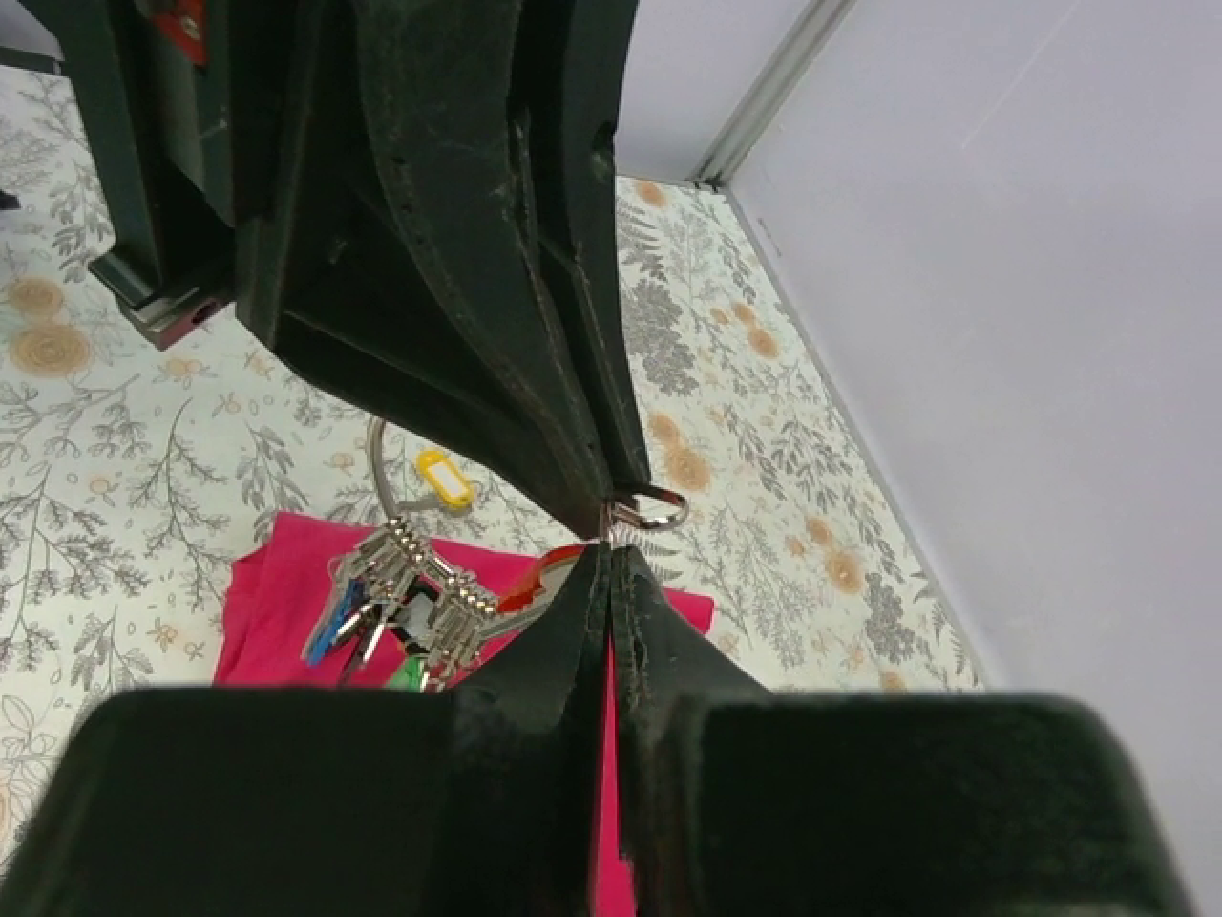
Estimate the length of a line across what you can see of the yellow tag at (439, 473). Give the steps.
True size ≈ 5.2 cm
Edges: (420, 452), (468, 506)
Size in the image = √((468 - 420)² + (506 - 452)²) = 72 px
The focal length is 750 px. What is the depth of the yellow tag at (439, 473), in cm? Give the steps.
Depth = focal length · true size / size in the image = 750 · 5.2 / 72 = 54.2 cm
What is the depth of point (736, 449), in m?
0.682
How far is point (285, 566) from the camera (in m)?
0.415
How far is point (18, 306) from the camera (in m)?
0.443
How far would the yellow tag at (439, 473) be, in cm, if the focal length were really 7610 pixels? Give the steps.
Depth = focal length · true size / size in the image = 7610 · 5.2 / 72 = 549.6 cm
